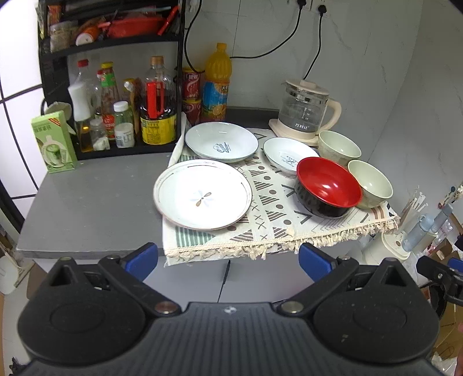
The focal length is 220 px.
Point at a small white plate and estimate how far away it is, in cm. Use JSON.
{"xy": [203, 195], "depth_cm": 44.6}
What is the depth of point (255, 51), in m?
0.592
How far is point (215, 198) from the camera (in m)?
0.443
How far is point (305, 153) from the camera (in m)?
0.606
